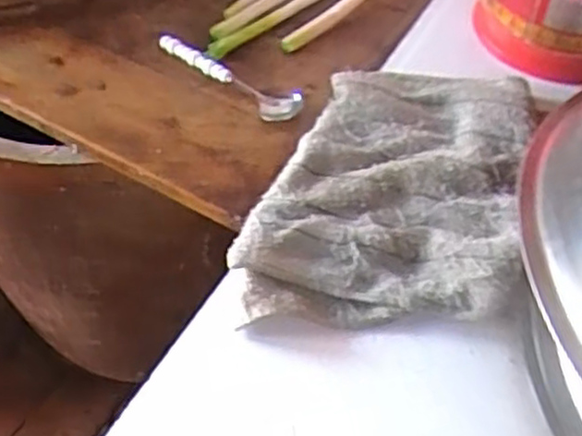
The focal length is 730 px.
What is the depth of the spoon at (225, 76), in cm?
70.4
